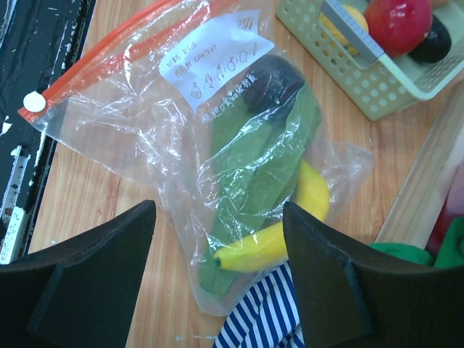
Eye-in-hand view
Q: Would the left arm have the shorter reach to the eggplant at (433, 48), if arms stood at the photo's left and right edges?
A: No.
Q: Hit the pale green basket at (386, 86) sideways toward the nearest side edge of the frame. Which way is that, left or right?
A: Right.
Q: With the camera held level facing south, which way from centre lies the eggplant, west or east?
A: West.
